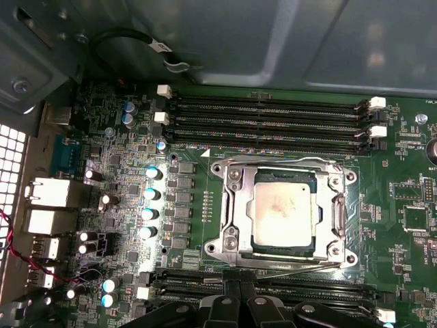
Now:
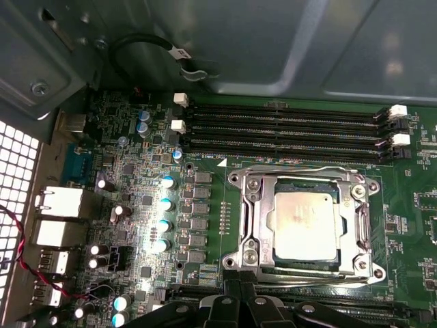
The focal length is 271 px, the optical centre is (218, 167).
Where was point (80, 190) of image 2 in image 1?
[68, 182]
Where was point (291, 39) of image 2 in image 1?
[269, 34]
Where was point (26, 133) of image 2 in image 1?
[13, 128]
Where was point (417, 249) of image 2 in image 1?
[389, 236]
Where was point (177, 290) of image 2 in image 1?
[161, 273]
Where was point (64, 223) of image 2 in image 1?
[53, 212]
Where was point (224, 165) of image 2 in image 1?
[208, 155]
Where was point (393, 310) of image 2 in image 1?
[362, 292]
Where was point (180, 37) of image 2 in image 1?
[160, 31]
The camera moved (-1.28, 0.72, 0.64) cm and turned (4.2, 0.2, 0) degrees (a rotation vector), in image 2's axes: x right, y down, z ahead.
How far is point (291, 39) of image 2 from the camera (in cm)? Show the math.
Same point in image 1: (269, 34)
Lens distortion: small
Corrected for the turn = (269, 34) rotated by (-4.2, -0.2, 0) degrees = (266, 58)
Disparity in x = 266 - 291 = -25 px
Pixels from centre = 266 - 218 = 48 px
Depth = (focal length * move right - pixels from centre * move ahead) / disparity = (271 * (-1.28) - 48 * 0.64) / (-25) = (-346.88 - 30.72) / (-25) = -377.6 / (-25) = 15.1 cm
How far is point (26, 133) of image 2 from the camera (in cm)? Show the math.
Same point in image 1: (13, 128)
Lens distortion: small
Corrected for the turn = (13, 128) rotated by (-4.2, -0.2, 0) degrees = (13, 148)
Disparity in y = 148 - 133 = 15 px
Pixels from centre = 148 - 167 = -19 px
Depth = (focal length * move down - pixels from centre * move ahead) / disparity = (271 * 0.72 - (-19) * 0.64) / 15 = (195.12 - (-12.16)) / 15 = 207.28 / 15 = 13.8 cm
